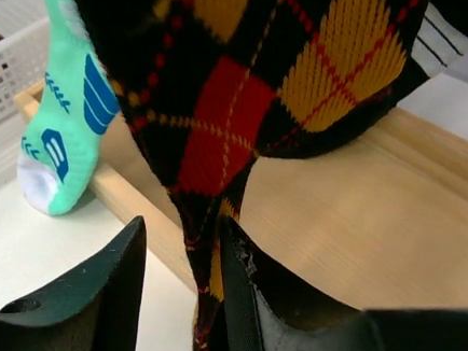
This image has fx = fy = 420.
Bucketing x into two bins where bin 0 is the left half, which does the teal sock located at 59,144 fall in, column 1 or column 0?
[A] column 1
[B] column 0
[B]
Is the teal sock located at 59,144 most distant from the right or left edge of the photo?
[A] right
[B] left
[A]
